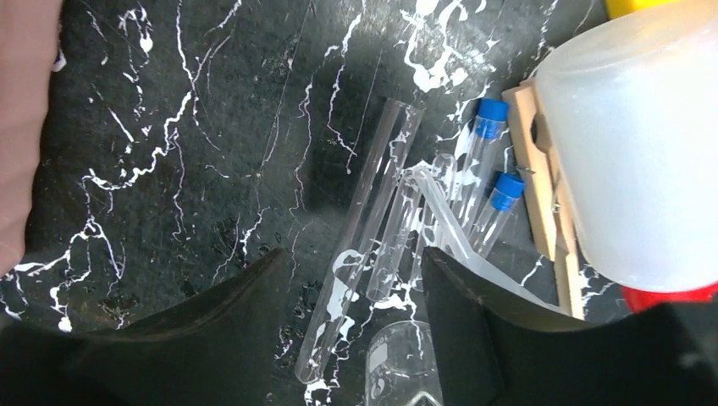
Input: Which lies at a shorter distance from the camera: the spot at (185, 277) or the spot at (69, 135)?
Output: the spot at (69, 135)
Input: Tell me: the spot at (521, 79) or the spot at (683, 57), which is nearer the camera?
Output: the spot at (683, 57)
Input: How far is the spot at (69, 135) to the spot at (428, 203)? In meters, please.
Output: approx. 0.192 meters
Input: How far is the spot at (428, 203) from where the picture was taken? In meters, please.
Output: approx. 0.194 meters
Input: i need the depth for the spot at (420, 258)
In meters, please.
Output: approx. 0.208 meters
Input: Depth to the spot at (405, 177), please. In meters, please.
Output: approx. 0.190 meters
